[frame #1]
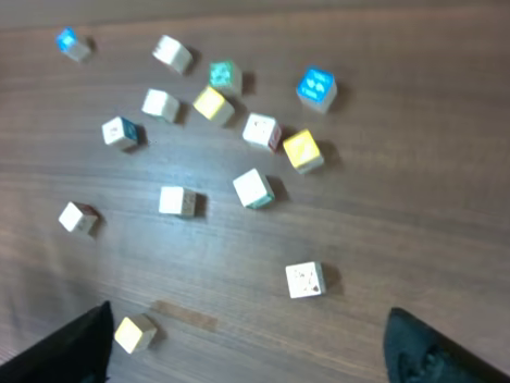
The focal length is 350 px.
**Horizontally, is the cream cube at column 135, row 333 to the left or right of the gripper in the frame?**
Left.

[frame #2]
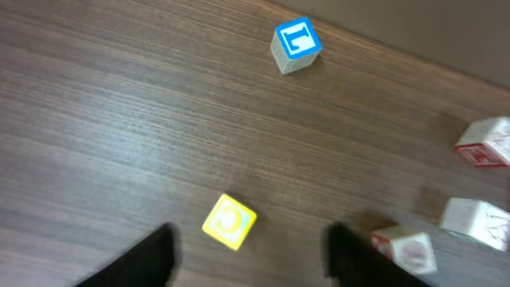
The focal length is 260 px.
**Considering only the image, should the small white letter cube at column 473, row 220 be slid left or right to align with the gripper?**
Left.

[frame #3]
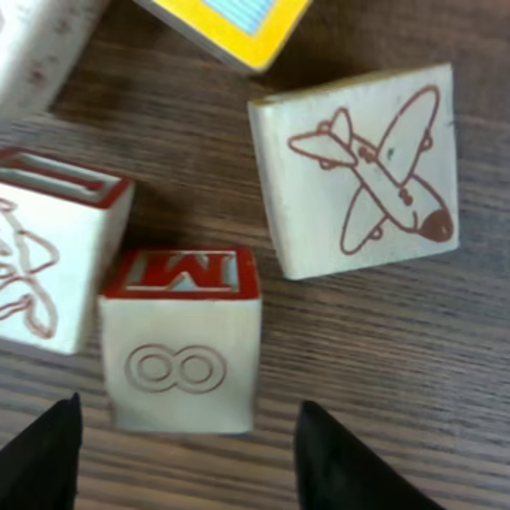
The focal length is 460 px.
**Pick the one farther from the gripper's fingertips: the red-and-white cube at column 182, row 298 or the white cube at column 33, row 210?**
The white cube.

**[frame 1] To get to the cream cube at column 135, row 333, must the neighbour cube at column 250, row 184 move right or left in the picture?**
Left.

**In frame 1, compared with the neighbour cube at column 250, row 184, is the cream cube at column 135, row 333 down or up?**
Down.

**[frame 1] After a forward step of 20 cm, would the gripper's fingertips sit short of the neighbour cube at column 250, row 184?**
Yes.

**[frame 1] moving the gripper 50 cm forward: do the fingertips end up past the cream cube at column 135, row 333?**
Yes.

